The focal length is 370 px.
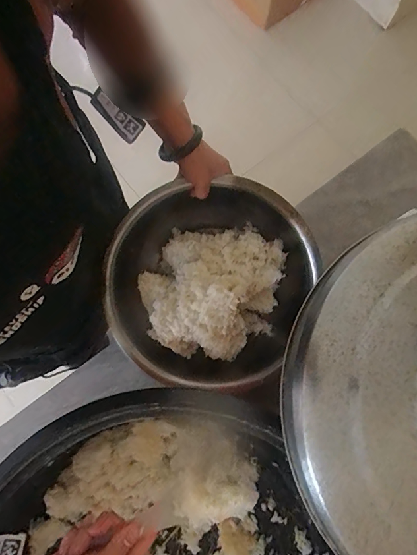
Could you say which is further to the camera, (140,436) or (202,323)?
(202,323)

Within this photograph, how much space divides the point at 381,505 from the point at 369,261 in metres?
0.229

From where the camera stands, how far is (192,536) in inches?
19.83

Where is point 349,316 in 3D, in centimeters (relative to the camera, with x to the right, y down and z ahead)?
(14.3, 3.9, 37.2)

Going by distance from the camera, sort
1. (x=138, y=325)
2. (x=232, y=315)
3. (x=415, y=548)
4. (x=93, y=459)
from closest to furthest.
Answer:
(x=415, y=548)
(x=93, y=459)
(x=232, y=315)
(x=138, y=325)

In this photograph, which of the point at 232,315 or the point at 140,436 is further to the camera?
the point at 232,315

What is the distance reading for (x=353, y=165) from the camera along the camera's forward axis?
2.606 ft

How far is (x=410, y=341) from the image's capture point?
1.167ft

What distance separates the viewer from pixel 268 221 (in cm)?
68.3

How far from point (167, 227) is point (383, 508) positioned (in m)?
0.522

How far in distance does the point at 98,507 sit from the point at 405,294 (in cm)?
47.6

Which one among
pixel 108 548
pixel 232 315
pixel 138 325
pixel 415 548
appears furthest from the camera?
pixel 138 325

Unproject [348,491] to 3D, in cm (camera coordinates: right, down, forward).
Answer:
(12.9, 19.6, 33.7)

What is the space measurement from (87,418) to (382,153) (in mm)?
742

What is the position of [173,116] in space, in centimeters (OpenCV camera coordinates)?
(-4.6, -21.3, 48.5)

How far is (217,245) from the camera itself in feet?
1.989

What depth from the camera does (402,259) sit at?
383mm

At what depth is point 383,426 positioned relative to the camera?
1.107 feet

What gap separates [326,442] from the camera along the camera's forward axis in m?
0.347

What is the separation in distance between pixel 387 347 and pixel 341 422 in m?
0.085

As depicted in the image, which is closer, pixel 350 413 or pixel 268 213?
pixel 350 413

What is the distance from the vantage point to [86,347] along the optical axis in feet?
1.840

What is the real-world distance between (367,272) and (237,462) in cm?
26.0
